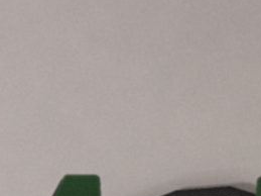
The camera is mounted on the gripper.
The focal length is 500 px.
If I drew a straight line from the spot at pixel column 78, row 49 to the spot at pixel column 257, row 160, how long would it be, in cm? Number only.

7.4

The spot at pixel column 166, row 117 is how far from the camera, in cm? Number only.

17.4

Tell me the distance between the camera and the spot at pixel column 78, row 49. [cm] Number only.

16.8

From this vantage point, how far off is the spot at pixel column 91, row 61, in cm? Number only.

16.9

